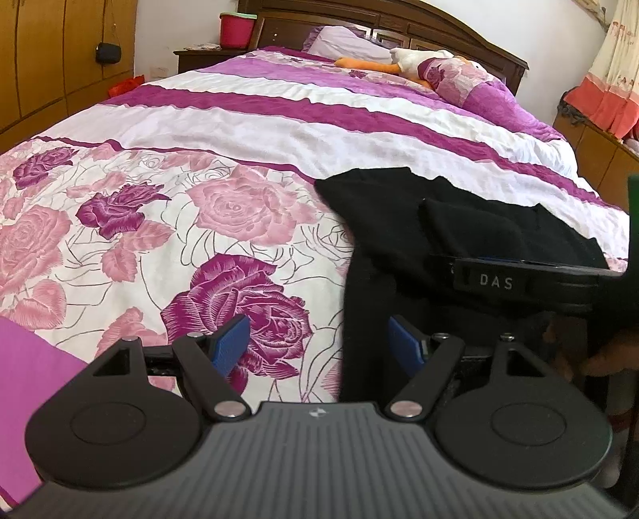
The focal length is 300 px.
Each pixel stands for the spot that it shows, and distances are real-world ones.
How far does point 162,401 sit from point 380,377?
0.128 metres

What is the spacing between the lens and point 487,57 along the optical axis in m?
1.559

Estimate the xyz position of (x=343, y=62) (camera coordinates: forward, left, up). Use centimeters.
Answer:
(129.8, -12.1, 95.3)

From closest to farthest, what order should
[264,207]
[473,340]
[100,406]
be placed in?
[100,406] < [473,340] < [264,207]

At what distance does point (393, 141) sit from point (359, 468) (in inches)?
18.66

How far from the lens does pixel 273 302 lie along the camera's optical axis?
0.189m

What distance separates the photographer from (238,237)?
230mm

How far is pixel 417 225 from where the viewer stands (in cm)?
28.2

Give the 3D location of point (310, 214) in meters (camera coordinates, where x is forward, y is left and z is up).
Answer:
(0.275, 0.009, 0.034)

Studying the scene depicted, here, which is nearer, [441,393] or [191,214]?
[441,393]

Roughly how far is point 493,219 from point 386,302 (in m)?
0.176

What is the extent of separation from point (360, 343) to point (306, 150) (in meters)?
0.288

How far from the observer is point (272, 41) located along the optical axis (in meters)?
1.592

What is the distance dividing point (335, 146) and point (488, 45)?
2.085 meters

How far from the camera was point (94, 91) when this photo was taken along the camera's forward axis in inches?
57.08

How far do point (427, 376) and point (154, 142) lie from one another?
1.372 ft

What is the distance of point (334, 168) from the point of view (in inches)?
14.24

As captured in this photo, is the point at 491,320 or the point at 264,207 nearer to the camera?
the point at 491,320

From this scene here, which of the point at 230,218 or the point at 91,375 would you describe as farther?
the point at 230,218

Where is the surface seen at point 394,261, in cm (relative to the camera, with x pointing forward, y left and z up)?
(21.1, -5.4, -0.7)

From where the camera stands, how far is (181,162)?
310 millimetres

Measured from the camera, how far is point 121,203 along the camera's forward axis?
0.784 ft

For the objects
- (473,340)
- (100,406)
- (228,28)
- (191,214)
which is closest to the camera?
(100,406)
